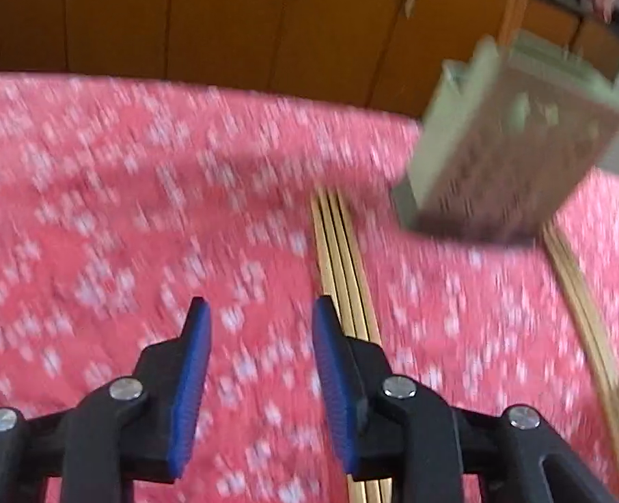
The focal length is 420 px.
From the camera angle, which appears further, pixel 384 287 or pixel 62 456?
pixel 384 287

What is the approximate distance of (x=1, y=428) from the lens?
0.192 ft

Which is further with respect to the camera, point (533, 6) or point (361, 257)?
point (533, 6)

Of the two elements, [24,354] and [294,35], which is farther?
[294,35]

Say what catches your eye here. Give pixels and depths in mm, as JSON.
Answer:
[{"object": "perforated metal utensil holder", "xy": [505, 152], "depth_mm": 242}]

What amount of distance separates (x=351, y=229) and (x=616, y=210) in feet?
1.291

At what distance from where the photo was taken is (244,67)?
1367mm

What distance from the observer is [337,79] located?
144.0cm

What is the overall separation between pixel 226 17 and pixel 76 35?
1.787 ft

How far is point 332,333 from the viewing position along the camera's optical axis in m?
0.103

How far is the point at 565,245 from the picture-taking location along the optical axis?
0.336 m

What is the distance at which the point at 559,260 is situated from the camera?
1.042 ft

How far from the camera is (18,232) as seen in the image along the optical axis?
205 millimetres

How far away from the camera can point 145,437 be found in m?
0.067

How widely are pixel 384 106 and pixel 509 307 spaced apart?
4.673 feet

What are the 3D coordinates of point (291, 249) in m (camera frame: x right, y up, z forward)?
(-0.011, 0.001, 0.255)

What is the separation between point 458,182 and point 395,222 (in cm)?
5.6

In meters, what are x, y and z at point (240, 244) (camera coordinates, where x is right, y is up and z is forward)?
(-0.041, 0.004, 0.247)
